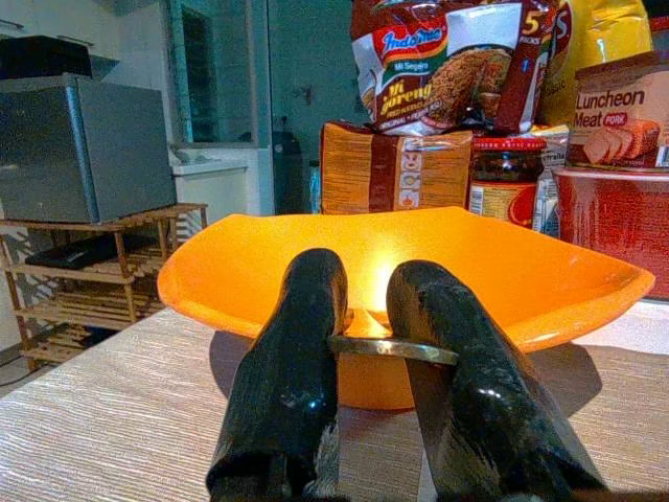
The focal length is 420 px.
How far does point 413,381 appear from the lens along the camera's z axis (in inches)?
3.32

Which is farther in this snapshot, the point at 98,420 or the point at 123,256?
the point at 123,256

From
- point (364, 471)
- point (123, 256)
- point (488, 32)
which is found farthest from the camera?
point (123, 256)

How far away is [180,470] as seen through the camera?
13.5 cm

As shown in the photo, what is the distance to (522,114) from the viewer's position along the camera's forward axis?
0.371m

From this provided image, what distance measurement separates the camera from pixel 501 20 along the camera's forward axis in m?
0.348

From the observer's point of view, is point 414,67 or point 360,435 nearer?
point 360,435

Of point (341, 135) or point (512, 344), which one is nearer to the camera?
point (512, 344)

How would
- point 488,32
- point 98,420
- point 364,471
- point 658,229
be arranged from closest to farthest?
point 364,471
point 98,420
point 658,229
point 488,32

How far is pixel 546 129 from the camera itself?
37.4 centimetres

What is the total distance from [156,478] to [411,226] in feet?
0.625

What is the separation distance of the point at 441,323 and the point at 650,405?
14.5 cm

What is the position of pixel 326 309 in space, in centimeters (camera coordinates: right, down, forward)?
(-0.1, 1.1, 7.5)

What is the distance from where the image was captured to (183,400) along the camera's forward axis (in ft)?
0.564

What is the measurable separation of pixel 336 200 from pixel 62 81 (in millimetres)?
1034

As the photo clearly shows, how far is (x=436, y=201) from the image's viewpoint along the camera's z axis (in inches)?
16.08

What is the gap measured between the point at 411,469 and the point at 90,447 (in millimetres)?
109

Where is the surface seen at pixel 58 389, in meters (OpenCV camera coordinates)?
(-0.116, 0.061, 0.179)

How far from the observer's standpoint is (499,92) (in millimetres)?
369

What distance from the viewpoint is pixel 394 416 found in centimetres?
15.8

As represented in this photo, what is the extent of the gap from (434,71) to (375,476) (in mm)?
354

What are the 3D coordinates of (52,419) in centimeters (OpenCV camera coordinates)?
(-10.6, 6.6, 16.0)

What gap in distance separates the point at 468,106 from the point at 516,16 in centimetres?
7.9
